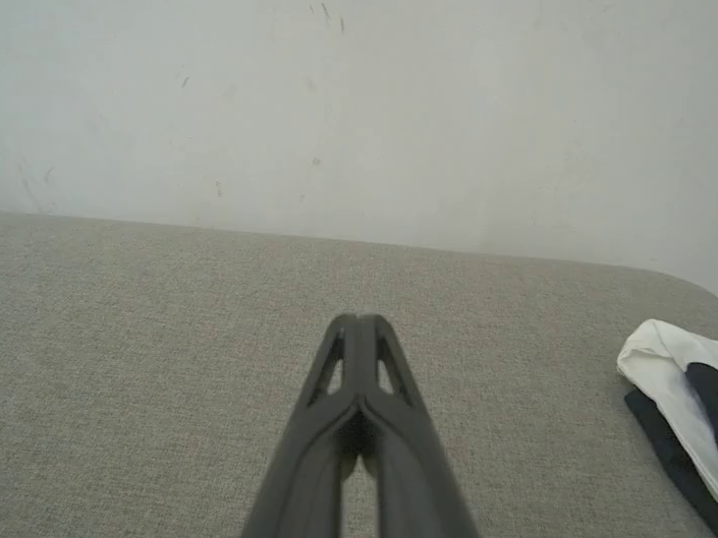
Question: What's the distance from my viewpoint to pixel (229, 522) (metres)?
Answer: 0.224 m.

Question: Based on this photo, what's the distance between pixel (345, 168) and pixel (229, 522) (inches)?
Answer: 17.7 in.

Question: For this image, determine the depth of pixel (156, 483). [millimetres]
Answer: 236 mm.

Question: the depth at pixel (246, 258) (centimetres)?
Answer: 43.5 cm.

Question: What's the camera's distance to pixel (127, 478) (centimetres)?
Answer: 23.7 cm.

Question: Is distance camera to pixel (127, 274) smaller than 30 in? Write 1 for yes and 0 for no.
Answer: 1

